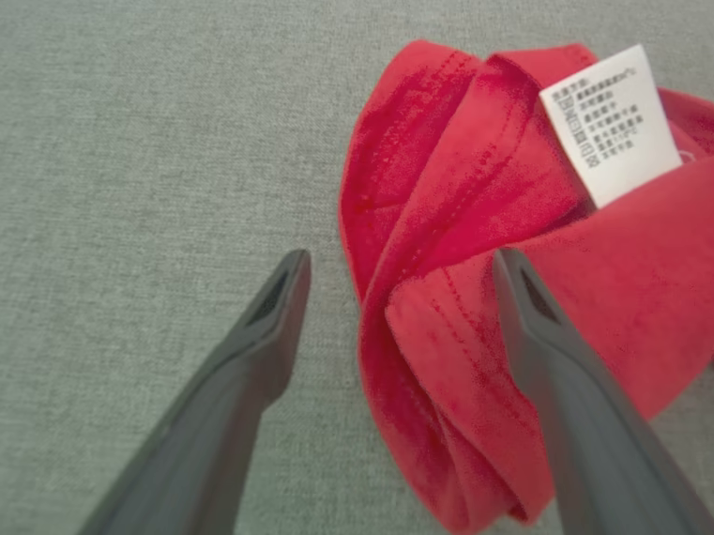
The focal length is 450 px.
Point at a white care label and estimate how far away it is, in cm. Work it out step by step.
Pixel: (602, 105)
Edges: (588, 68), (645, 182)
Size in pixels = sqrt((645 - 588)^2 + (182 - 68)^2) = 127 px
Real size: about 3.3 cm
Depth = focal length * real size / size in pixels = 450 * 3.3 / 127 = 11.7 cm
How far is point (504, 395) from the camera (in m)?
0.103
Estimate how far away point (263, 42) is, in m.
0.181
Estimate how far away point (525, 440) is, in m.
0.099
